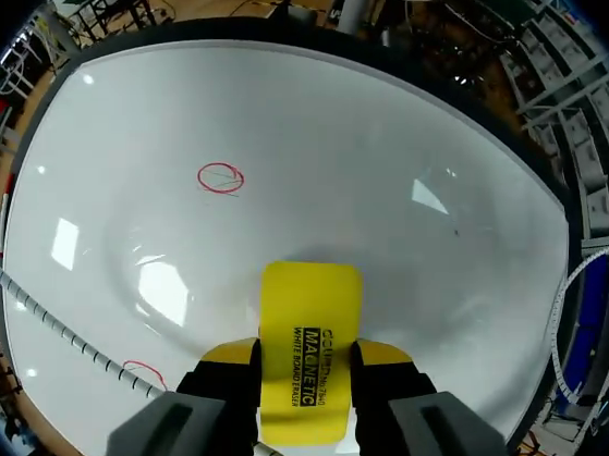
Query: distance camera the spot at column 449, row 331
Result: 0.146 m.
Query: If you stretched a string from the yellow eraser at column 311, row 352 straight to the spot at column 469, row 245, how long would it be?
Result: 0.158 m.
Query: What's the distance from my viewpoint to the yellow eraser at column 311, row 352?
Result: 0.093 m.
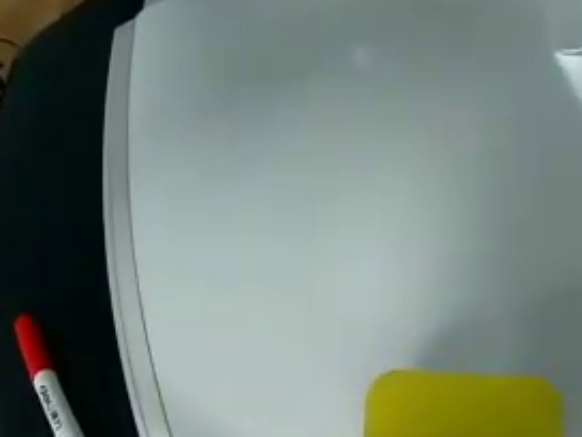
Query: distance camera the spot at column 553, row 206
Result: 0.172 m.
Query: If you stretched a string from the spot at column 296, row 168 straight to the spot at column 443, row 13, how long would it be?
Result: 0.122 m.
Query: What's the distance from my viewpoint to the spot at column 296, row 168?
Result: 0.210 m.
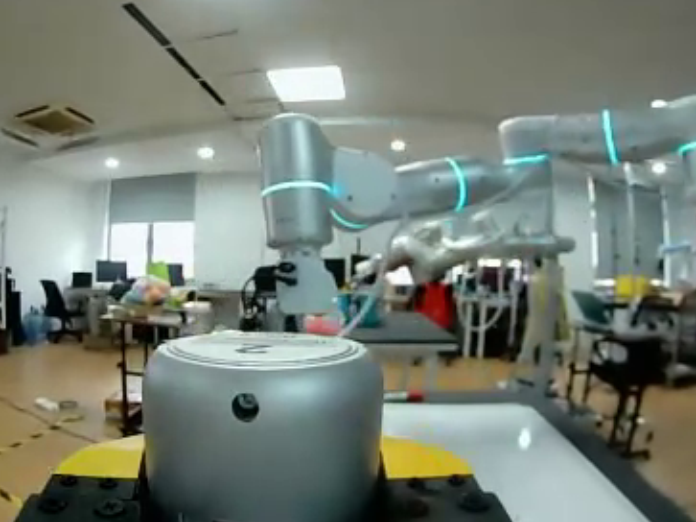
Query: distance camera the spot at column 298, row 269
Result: 0.529 m.
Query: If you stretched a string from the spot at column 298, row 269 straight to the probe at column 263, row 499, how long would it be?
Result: 0.468 m.
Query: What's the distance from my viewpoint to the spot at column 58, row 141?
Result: 3.757 m.
